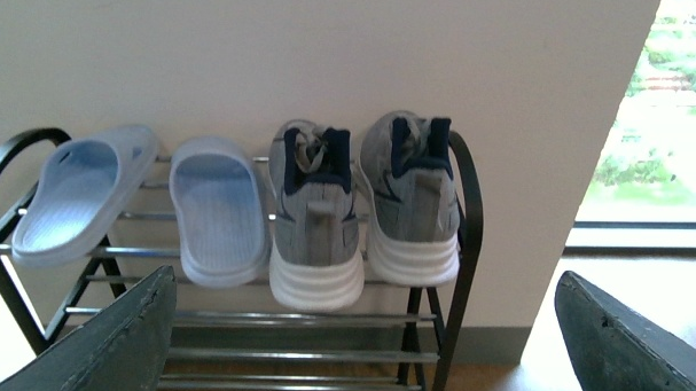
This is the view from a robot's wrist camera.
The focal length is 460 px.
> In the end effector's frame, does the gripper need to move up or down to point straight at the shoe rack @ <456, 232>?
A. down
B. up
A
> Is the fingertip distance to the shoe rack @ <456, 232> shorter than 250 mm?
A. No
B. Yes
A
